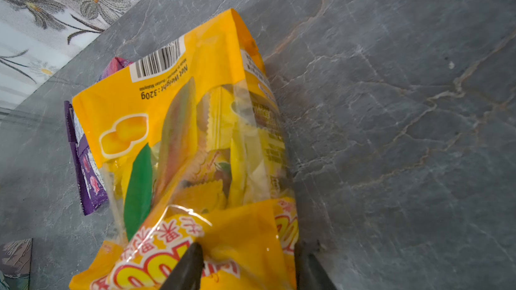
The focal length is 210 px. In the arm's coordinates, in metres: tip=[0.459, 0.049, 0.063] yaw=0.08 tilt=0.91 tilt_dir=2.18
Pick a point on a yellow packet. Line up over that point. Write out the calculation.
Yellow packet: pixel (179, 119)
Where the gripper would land: (244, 254)
Error right in the image: about -0.034 m
Error up in the image: about 0.063 m
Image right, in the arm's axes = (cos(yaw), sin(yaw)) = (cos(0.08), sin(0.08)) = (0.997, 0.080)
Image up, in the arm's axes = (-sin(yaw), cos(yaw)) = (-0.080, 0.997)
Move = error right * image right + error up * image up = -0.034 * (0.997, 0.080) + 0.063 * (-0.080, 0.997) = (-0.039, 0.060) m
Goal = tip + move = (0.459, 0.049) + (-0.039, 0.060) = (0.420, 0.109) m
Distance to move = sqrt((-0.039)^2 + 0.060^2) = 0.072 m
Already lined up (within 0.02 m)? 0.072 >= 0.02, so no
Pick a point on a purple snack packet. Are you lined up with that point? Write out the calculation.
Purple snack packet: pixel (93, 196)
Where the gripper would land: (244, 254)
Error right in the image: about -0.225 m
Error up in the image: about 0.026 m
Image right, in the arm's axes = (cos(yaw), sin(yaw)) = (cos(0.08), sin(0.08)) = (0.997, 0.080)
Image up, in the arm's axes = (-sin(yaw), cos(yaw)) = (-0.080, 0.997)
Move = error right * image right + error up * image up = -0.225 * (0.997, 0.080) + 0.026 * (-0.080, 0.997) = (-0.226, 0.008) m
Goal = tip + move = (0.459, 0.049) + (-0.226, 0.008) = (0.233, 0.057) m
Distance to move = sqrt((-0.226)^2 + 0.008^2) = 0.226 m
Lined up (within 0.02 m)? 0.226 >= 0.02, so no
